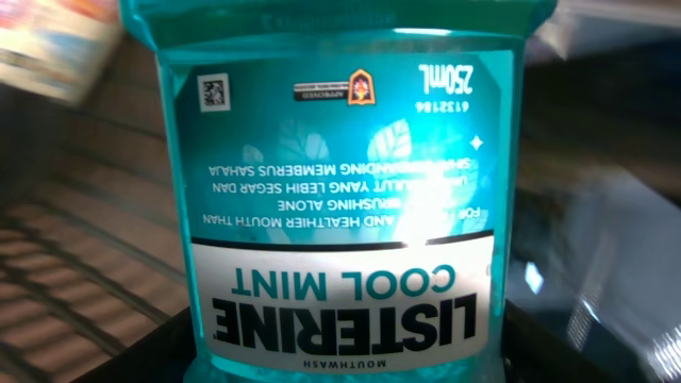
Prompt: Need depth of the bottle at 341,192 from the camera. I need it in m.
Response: about 0.062 m

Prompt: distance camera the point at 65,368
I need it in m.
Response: about 0.425 m

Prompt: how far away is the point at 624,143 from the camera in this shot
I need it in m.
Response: about 0.495 m

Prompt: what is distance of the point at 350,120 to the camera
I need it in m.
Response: about 0.061 m

